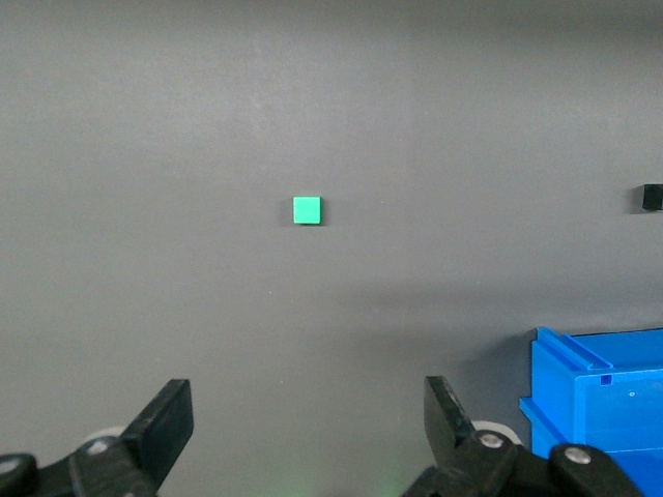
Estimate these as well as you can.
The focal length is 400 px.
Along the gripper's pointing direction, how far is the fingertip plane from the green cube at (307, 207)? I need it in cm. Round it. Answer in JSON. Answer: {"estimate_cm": 40}
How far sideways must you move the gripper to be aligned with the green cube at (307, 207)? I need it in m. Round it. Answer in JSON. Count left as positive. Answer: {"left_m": 0.03}
